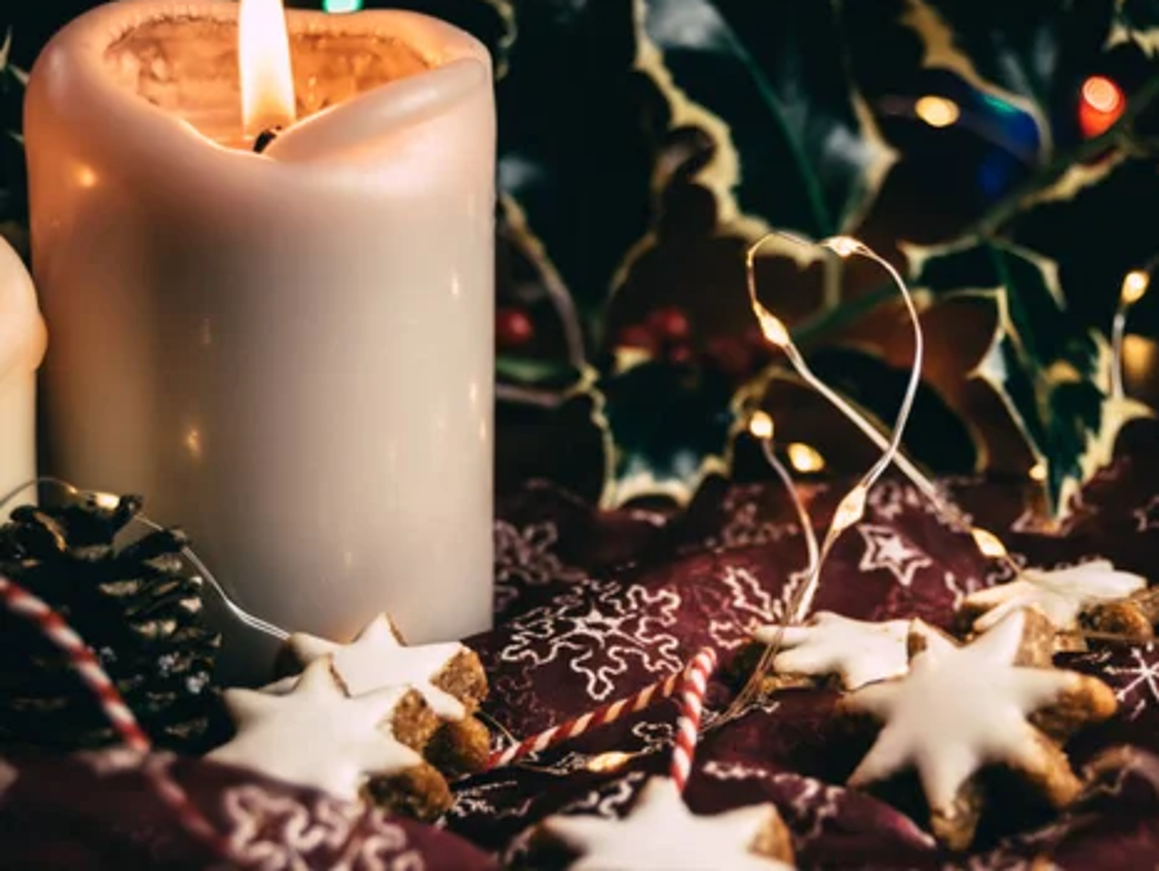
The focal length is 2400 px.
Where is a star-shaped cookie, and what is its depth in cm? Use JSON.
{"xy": [978, 725], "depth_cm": 31.2}
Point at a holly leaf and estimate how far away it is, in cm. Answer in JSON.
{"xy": [759, 73], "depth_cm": 43.8}
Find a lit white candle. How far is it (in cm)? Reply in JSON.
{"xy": [279, 297], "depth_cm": 33.7}
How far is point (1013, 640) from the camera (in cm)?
32.5
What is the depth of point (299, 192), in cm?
33.3
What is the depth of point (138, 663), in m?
0.327
